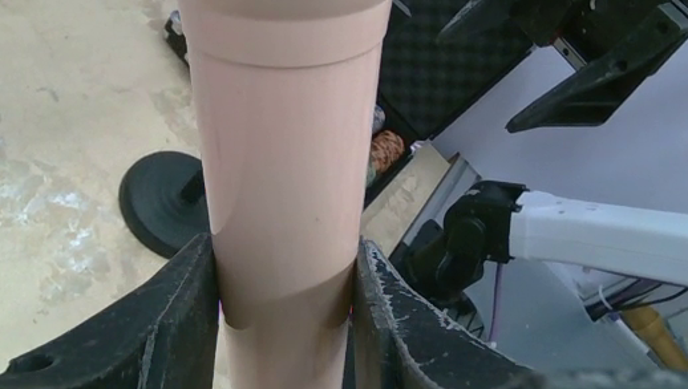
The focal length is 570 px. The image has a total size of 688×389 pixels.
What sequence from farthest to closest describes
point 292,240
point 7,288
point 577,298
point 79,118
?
point 577,298
point 79,118
point 7,288
point 292,240

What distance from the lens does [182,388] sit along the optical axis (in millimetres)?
97

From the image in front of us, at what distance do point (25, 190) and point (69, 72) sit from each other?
141 millimetres

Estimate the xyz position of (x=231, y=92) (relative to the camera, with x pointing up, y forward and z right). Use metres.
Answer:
(0.016, 0.088, -0.018)

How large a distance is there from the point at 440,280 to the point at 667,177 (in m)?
0.40

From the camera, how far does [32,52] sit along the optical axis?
49.8cm

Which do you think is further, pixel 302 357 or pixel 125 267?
pixel 125 267

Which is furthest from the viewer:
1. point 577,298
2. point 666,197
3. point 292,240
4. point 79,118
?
point 577,298

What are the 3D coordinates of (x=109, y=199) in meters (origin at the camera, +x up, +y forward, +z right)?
(-0.004, 0.469, -0.197)

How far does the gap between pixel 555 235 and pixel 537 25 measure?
21.0 centimetres

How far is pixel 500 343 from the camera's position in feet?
2.29

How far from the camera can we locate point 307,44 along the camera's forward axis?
8.1 centimetres

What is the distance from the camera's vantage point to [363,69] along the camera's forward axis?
3.55 inches

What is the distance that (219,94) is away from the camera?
3.55 inches

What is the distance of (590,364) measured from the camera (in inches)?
31.76

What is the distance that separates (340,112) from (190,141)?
498mm

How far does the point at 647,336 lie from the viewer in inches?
35.71

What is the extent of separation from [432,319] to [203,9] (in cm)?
5.9

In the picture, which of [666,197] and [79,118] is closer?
[79,118]

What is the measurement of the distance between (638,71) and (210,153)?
13.90 inches

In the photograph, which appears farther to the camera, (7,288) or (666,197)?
(666,197)

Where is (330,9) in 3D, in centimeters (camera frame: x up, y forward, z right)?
(2.5, 7.7, -0.2)

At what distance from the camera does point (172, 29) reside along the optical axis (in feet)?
1.98
